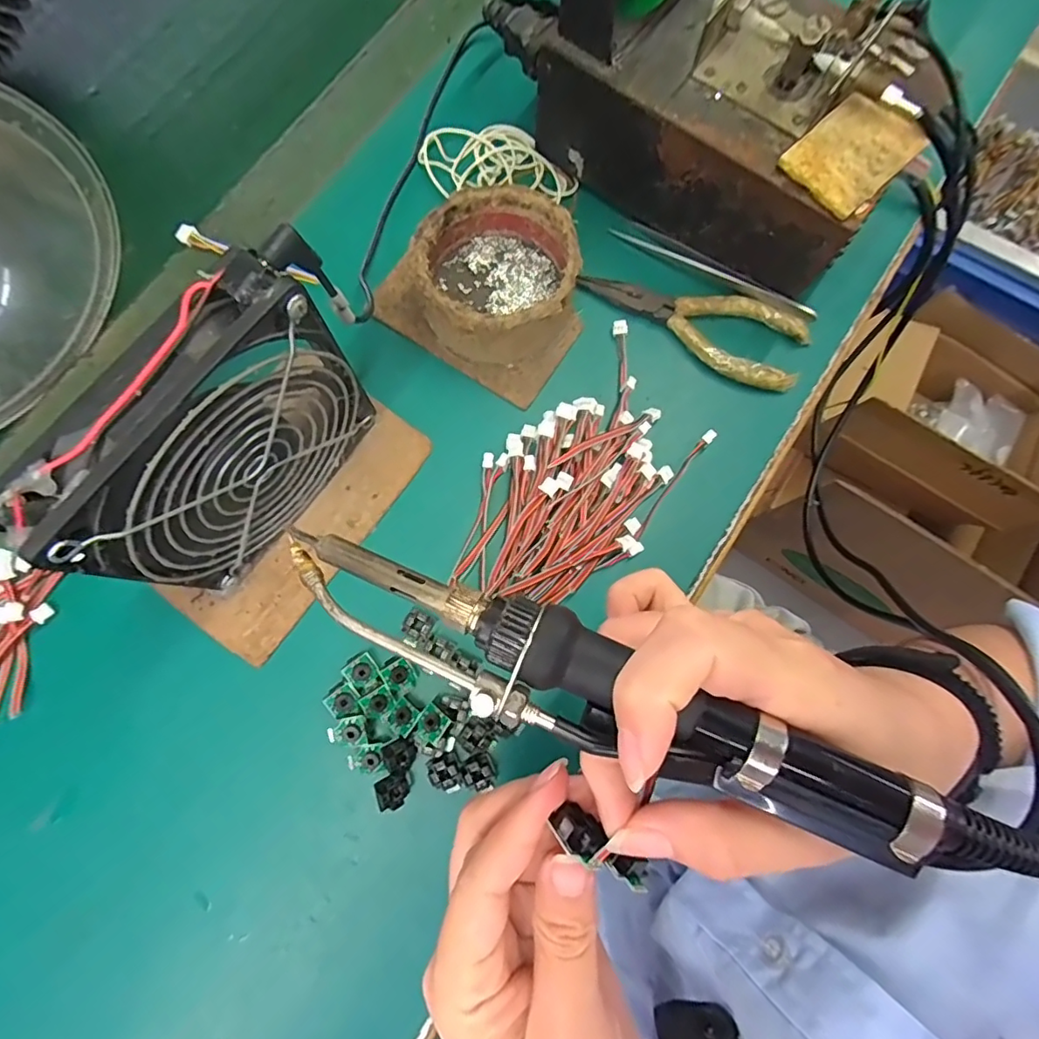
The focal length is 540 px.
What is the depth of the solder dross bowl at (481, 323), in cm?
29.2
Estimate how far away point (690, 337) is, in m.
0.304
